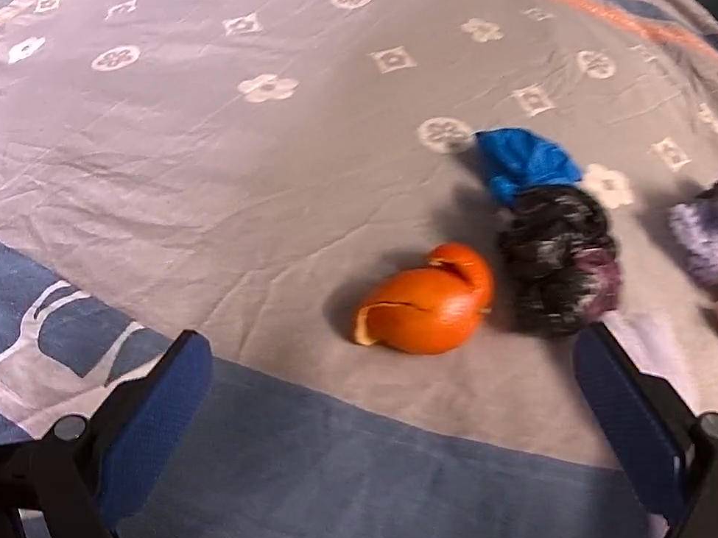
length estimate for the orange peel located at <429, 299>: 6.9cm
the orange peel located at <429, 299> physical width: 4.3cm
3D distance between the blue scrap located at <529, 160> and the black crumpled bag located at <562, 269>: 9.3cm
